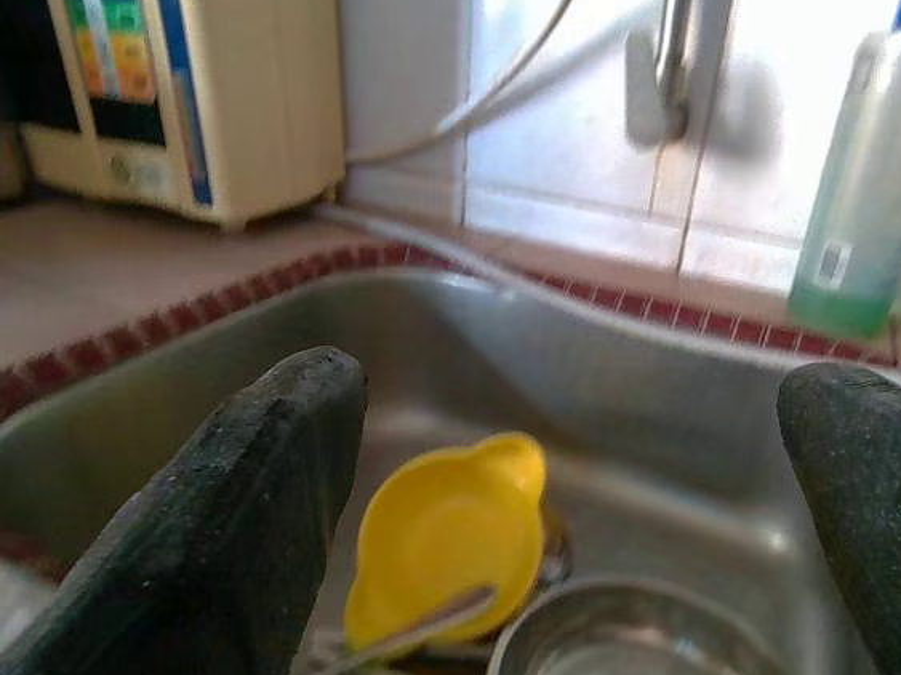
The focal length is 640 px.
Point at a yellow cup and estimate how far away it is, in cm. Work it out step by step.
Position in the image: (440, 535)
Opposite edges: (444, 448), (444, 650)
Size in pixels = 650 - 448 = 202 px
Real size ≈ 11.1 cm
Distance = focal length · real size / size in pixels = 640 · 11.1 / 202 = 35.2 cm
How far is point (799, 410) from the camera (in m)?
0.096
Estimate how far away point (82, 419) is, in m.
0.316
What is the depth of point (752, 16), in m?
0.410
